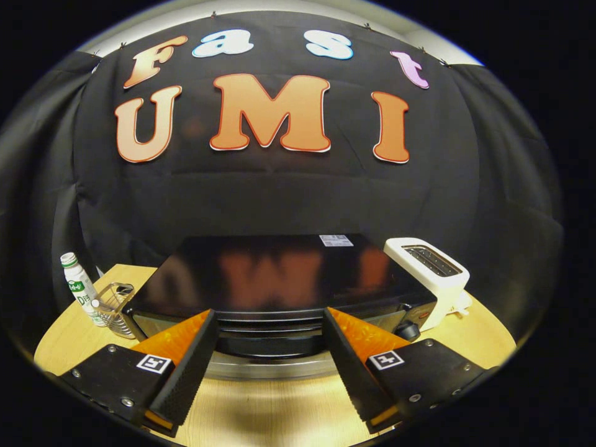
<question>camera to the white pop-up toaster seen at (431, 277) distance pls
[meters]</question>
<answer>Roughly 0.278 m from the viewpoint.</answer>
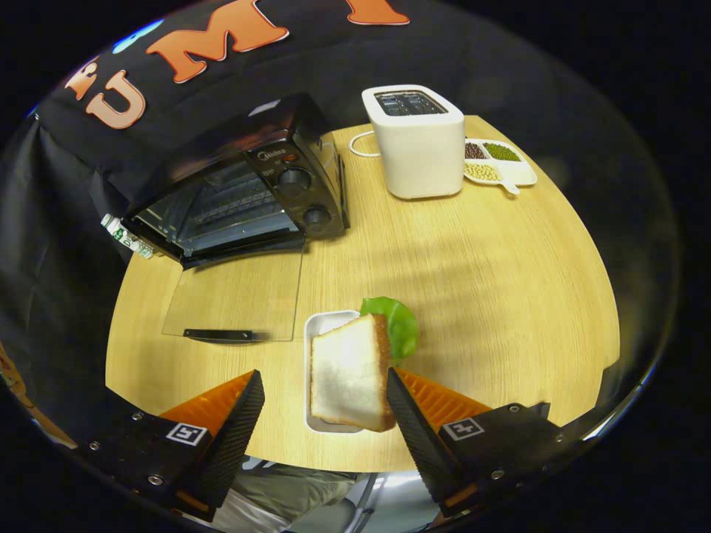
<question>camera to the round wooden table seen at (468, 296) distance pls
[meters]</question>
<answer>Roughly 0.283 m from the viewpoint.</answer>
